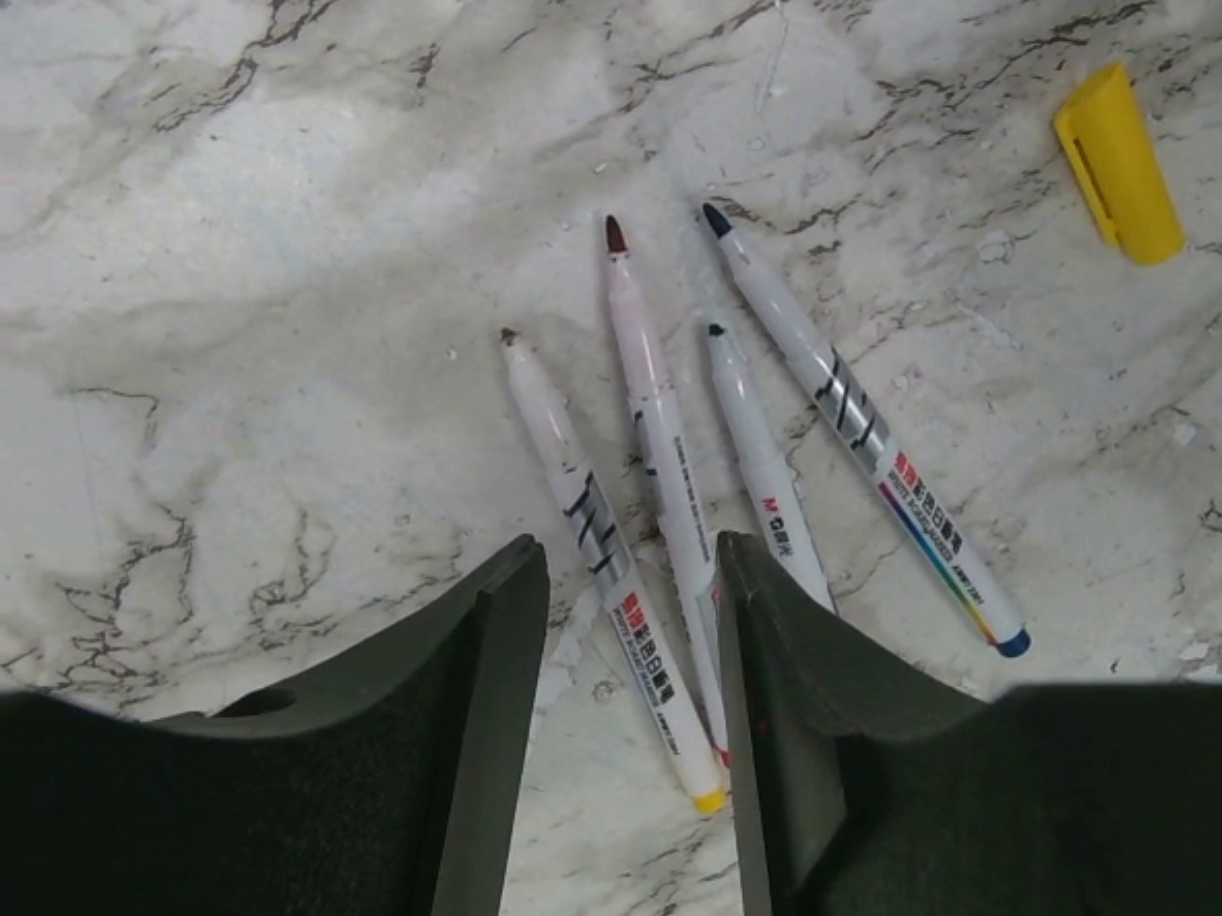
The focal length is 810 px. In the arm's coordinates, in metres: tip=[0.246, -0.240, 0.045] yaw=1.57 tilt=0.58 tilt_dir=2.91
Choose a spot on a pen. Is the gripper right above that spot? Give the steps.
Pen: pixel (815, 364)
Where the gripper would land: (613, 489)
Offset right in the image ≈ 0.042 m
Offset up in the image ≈ 0.028 m
Image right, in the arm's axes = (cos(yaw), sin(yaw)) = (cos(1.57), sin(1.57)) = (0.001, 1.000)
Image up, in the arm's axes = (-sin(yaw), cos(yaw)) = (-1.000, 0.001)
Move = offset right · image right + offset up · image up = 0.042 · (0.001, 1.000) + 0.028 · (-1.000, 0.001) = (-0.028, 0.042) m
Goal = tip + move = (0.246, -0.240) + (-0.028, 0.042) = (0.218, -0.198) m
Distance to move = √((-0.028)² + 0.042²) = 0.050 m
Lined up (within 0.02 m)? 0.050 ≥ 0.02, so no
